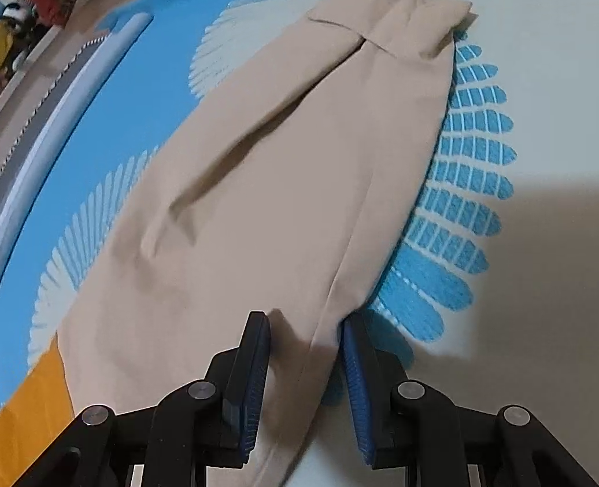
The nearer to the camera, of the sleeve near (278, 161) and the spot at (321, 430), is the spot at (321, 430).
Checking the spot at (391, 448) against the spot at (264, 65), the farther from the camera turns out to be the spot at (264, 65).
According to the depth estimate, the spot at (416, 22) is 15.1 cm from the camera.
